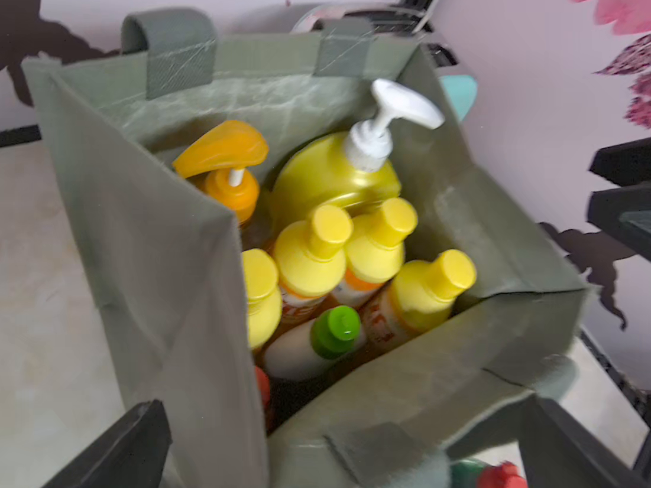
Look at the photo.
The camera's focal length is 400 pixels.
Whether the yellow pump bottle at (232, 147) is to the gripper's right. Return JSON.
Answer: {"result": false}
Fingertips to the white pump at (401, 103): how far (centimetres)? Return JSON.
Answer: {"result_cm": 22.1}
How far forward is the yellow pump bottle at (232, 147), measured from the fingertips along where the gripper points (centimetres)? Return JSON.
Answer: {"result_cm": 15.9}
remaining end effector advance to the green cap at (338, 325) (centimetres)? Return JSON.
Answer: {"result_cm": 14.6}
